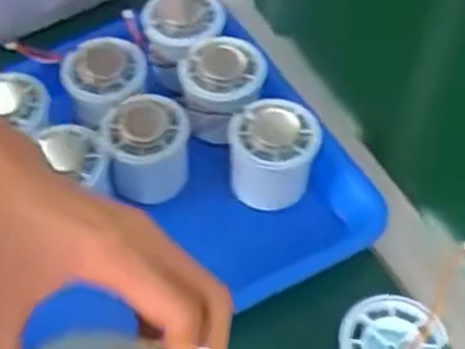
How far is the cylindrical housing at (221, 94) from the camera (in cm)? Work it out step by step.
Edges: (223, 36), (223, 145)
Physical span ≈ 7.6 cm
Span in the image = 145 - 36 = 109 px
Focal length ≈ 760 px
Distance from the camera = focal length * physical span / span in the image = 760 * 7.6 / 109 = 53.0 cm
